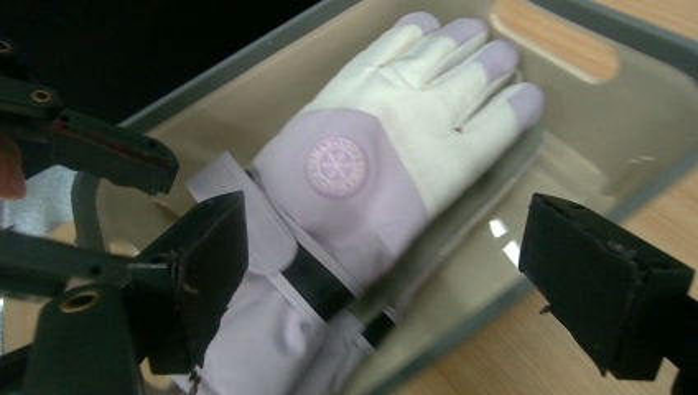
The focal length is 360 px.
the round embroidered snowflake badge width, estimated (m) = 0.028
the round embroidered snowflake badge distance to camera (m) = 0.171
